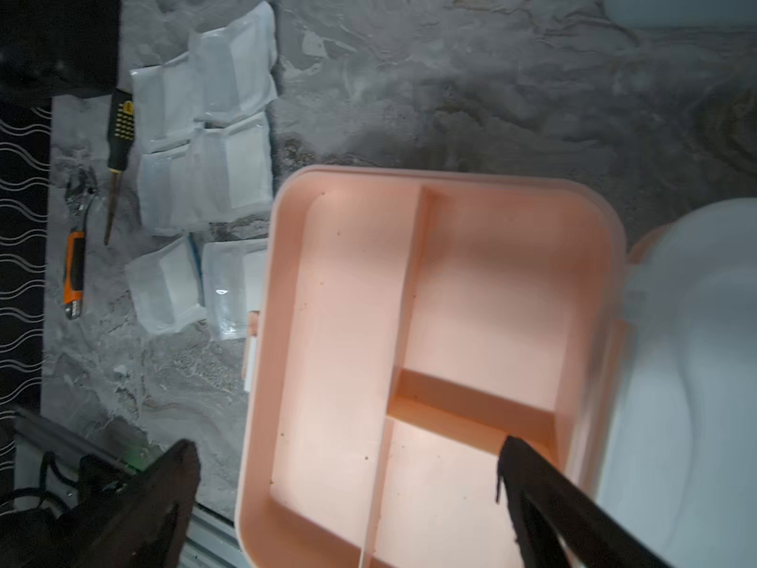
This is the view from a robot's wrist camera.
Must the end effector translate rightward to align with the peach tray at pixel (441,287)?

Yes.

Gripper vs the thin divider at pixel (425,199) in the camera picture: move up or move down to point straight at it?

up

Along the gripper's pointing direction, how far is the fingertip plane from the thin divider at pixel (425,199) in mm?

99

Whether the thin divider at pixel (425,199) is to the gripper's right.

Yes.

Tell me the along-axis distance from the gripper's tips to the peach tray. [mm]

84

